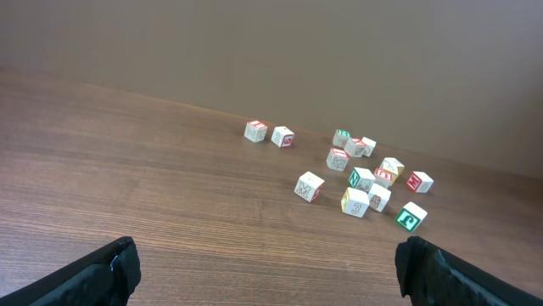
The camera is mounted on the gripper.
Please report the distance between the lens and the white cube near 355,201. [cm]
39.4 centimetres
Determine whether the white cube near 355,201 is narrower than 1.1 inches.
No
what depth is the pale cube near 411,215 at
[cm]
40.6 centimetres
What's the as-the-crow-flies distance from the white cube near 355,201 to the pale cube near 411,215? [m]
0.093 metres
